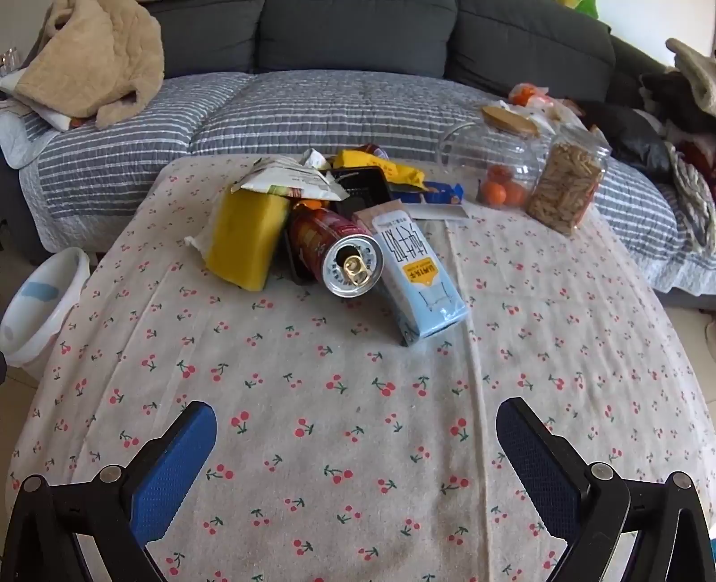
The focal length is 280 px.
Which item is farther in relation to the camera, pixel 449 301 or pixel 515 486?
pixel 449 301

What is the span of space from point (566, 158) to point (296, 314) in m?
0.395

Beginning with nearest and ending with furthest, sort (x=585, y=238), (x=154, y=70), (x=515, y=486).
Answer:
(x=515, y=486) → (x=585, y=238) → (x=154, y=70)

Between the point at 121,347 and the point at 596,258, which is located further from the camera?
the point at 596,258

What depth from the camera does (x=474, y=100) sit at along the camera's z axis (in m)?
0.663

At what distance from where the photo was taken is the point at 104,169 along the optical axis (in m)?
0.469

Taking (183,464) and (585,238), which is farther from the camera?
(585,238)

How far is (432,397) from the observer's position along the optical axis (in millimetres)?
236

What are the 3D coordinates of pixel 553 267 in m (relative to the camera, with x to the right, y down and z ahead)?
(0.238, -0.041, 0.354)

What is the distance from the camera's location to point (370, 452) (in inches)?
8.07

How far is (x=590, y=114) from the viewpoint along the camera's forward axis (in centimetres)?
66.7

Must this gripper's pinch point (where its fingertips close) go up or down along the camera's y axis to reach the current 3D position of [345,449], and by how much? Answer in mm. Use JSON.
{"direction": "down", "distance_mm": 62}

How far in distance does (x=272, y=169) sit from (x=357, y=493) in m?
0.255

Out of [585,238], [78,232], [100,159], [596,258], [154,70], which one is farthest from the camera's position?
[78,232]

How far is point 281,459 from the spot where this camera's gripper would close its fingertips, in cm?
10.8

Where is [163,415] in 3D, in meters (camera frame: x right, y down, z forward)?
(-0.144, 0.084, 0.203)

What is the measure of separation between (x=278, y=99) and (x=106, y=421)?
0.590m

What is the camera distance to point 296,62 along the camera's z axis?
743 millimetres

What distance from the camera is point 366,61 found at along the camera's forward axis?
2.469 feet

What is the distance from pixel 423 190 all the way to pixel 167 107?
55.8 centimetres

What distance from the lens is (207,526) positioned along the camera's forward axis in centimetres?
15.6

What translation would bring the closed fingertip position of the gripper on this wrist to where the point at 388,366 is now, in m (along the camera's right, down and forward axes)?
(0.022, 0.014, 0.124)

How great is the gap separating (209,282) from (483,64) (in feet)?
3.193

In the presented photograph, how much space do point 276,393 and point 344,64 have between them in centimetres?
90.3

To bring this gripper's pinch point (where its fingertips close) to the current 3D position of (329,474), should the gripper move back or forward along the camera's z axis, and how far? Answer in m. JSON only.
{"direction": "forward", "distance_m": 0.063}

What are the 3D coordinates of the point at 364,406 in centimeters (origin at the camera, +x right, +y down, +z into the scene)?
(0.4, 7.5, 22.8)

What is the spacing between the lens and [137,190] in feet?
1.656
